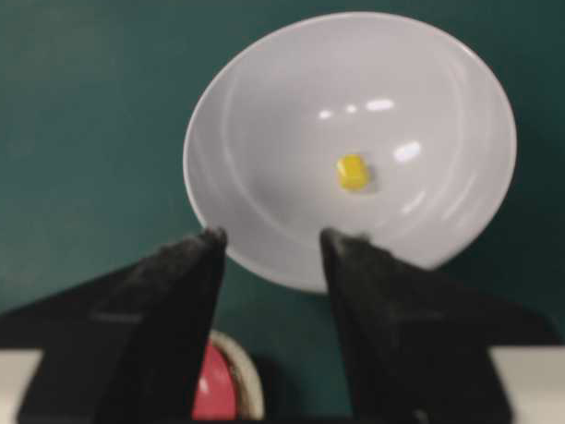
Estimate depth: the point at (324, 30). 349 mm
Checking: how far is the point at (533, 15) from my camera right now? 407 mm
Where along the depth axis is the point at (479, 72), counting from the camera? 316 mm
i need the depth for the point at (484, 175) 306 mm
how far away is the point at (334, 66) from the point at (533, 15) 152 mm
